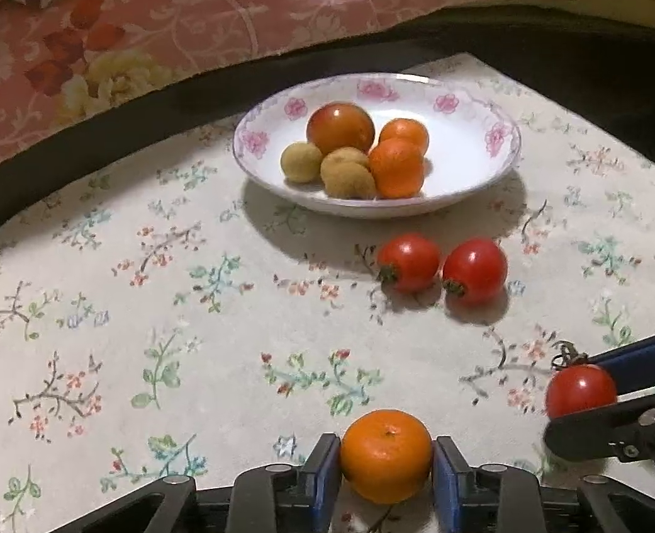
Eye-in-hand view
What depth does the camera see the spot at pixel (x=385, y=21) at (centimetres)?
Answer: 38 cm
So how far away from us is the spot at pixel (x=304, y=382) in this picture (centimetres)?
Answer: 19 cm
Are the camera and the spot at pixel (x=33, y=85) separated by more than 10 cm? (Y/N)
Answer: Y
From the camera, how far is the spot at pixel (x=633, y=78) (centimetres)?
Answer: 61 cm
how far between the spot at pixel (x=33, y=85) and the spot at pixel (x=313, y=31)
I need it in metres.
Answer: 0.22 m
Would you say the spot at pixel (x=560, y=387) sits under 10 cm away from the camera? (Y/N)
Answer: N
